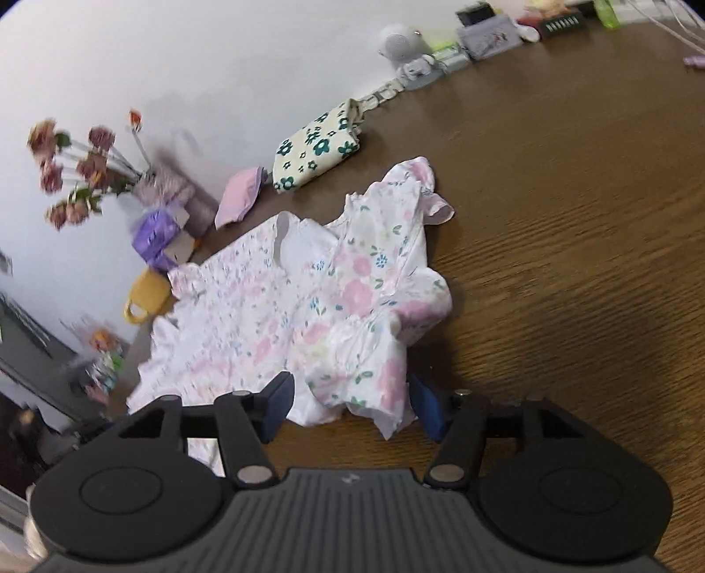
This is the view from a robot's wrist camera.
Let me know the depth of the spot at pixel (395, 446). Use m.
0.16m.
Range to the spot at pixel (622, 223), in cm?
14cm.
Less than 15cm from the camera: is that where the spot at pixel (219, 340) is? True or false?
False.
